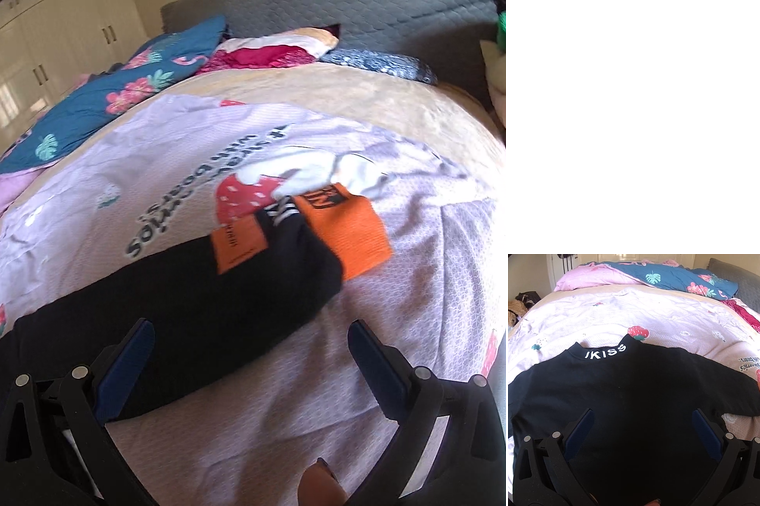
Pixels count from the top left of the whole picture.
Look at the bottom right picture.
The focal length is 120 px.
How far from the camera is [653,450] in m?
0.14

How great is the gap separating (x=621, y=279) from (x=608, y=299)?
0.51 meters

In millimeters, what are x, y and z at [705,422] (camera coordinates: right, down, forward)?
(58, 35, 81)

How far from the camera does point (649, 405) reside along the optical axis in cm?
18.5

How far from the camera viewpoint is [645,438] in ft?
0.51

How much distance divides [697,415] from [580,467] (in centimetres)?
16.7

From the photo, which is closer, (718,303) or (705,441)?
(705,441)

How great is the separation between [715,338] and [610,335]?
0.33m

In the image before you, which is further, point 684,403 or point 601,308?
point 601,308

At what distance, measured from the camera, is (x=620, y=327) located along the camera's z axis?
0.31m

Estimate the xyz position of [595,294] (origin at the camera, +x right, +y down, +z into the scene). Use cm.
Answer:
(-19.7, -41.8, 45.5)

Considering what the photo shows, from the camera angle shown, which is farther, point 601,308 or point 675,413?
point 601,308

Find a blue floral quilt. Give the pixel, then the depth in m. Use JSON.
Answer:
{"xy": [671, 277], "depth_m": 0.600}

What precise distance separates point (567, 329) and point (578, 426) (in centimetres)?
35.0

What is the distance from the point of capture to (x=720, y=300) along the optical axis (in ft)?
2.31

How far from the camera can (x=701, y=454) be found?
0.437 feet

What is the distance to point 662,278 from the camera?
0.61 m

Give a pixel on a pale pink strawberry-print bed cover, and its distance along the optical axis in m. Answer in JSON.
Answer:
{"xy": [623, 312], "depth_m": 0.368}

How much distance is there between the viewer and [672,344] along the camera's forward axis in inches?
11.09
